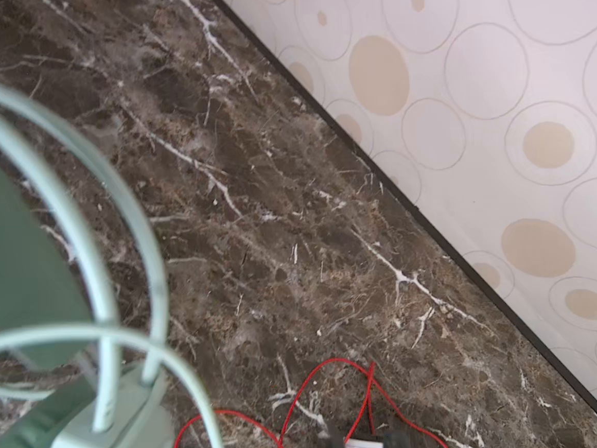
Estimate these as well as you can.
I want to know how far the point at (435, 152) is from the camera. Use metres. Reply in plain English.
The image puts the point at (435, 152) at a depth of 0.50 meters.

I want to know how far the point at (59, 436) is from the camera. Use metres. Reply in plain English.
The image puts the point at (59, 436) at a depth of 0.13 meters.

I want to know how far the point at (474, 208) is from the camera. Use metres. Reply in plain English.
The image puts the point at (474, 208) at a depth of 0.50 meters.

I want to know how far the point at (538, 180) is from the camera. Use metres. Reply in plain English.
The image puts the point at (538, 180) at a depth of 0.41 meters.

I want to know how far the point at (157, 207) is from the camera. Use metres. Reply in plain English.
The image puts the point at (157, 207) at a depth of 0.46 meters.

